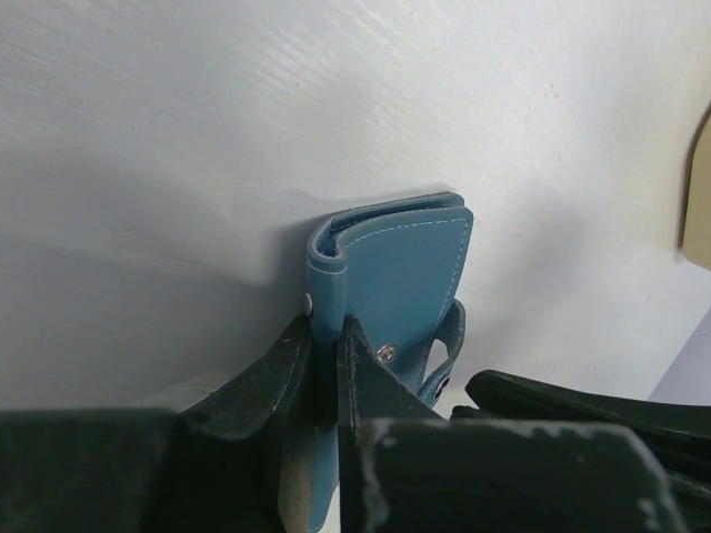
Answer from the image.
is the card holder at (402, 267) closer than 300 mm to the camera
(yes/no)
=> yes
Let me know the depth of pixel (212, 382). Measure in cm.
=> 13.8 cm
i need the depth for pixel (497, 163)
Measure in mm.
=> 178 mm
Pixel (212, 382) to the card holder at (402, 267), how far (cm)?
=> 6.6 cm
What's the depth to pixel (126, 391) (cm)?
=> 12.0 cm
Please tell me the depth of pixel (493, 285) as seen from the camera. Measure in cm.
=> 22.1 cm
